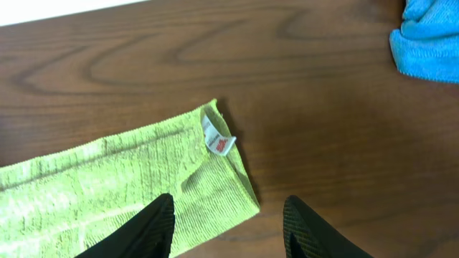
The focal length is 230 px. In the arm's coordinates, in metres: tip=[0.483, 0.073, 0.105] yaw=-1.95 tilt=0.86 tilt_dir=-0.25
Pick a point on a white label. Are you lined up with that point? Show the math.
White label: pixel (219, 143)
Spot straight below the gripper: (245, 222)
Gap right in the picture ≈ -0.020 m
Gap up in the picture ≈ 0.063 m
Picture right, in the arm's axes = (cos(yaw), sin(yaw)) = (cos(-1.95), sin(-1.95)) = (-0.370, -0.929)
Picture up, in the arm's axes = (-sin(yaw), cos(yaw)) = (0.929, -0.370)
Move = gap right × picture right + gap up × picture up = -0.020 × (-0.370, -0.929) + 0.063 × (0.929, -0.370) = (0.066, -0.005) m
Goal = tip + move = (0.483, 0.073) + (0.066, -0.005) = (0.549, 0.068) m
Distance to move = √(0.066² + (-0.005)²) = 0.066 m
Lined up (within 0.02 m)? 0.066 ≥ 0.02, so no
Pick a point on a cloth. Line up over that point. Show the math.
Cloth: pixel (74, 192)
Spot straight below the gripper: (245, 222)
Gap right in the picture ≈ -0.146 m
Gap up in the picture ≈ 0.023 m
Picture right, in the arm's axes = (cos(yaw), sin(yaw)) = (cos(-1.95), sin(-1.95)) = (-0.370, -0.929)
Picture up, in the arm's axes = (-sin(yaw), cos(yaw)) = (0.929, -0.370)
Move = gap right × picture right + gap up × picture up = -0.146 × (-0.370, -0.929) + 0.023 × (0.929, -0.370) = (0.075, 0.127) m
Goal = tip + move = (0.483, 0.073) + (0.075, 0.127) = (0.558, 0.200) m
Distance to move = √(0.075² + 0.127²) = 0.147 m
Already lined up (within 0.02 m)? 0.147 ≥ 0.02, so no
